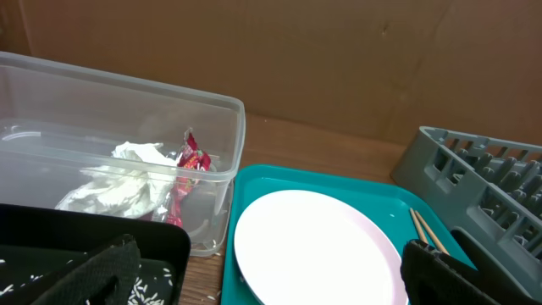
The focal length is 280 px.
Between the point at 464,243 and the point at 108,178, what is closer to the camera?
the point at 108,178

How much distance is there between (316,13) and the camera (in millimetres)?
515

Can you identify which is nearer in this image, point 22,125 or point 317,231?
point 317,231

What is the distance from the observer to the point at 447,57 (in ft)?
1.82

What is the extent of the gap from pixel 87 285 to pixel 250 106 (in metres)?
0.56

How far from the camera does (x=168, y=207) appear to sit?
0.887 feet

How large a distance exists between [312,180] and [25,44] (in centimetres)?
63.8

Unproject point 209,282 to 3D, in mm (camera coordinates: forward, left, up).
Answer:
(257, 58, -121)

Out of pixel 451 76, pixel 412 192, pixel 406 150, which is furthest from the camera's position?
pixel 451 76

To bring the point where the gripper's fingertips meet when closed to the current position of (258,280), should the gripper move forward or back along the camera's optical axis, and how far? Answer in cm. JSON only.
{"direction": "forward", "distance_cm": 15.8}

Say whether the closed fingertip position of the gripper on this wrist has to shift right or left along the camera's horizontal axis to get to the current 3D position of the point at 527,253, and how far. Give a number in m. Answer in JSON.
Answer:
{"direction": "right", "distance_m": 0.284}

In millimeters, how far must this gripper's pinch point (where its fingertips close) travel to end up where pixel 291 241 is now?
228

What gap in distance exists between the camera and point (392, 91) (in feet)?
1.94

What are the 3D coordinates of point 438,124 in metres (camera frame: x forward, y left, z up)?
(0.631, -0.384, 0.068)

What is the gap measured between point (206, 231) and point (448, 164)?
361 mm

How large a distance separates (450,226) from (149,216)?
391 mm

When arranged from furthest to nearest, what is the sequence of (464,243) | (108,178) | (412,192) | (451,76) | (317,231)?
(451,76), (412,192), (464,243), (317,231), (108,178)

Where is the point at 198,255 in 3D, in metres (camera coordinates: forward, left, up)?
(0.277, 0.074, -0.103)

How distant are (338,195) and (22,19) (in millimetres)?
681

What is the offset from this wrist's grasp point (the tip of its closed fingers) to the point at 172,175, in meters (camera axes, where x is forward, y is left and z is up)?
(0.130, 0.081, 0.015)

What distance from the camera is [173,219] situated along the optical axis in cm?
27.0

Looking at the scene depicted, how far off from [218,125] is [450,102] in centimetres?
52.5

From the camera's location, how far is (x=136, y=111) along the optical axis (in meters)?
0.38

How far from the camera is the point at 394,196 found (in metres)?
0.44

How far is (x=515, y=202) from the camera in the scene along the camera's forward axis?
316 mm

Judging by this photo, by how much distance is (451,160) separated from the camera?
40.4cm

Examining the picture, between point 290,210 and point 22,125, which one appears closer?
point 290,210
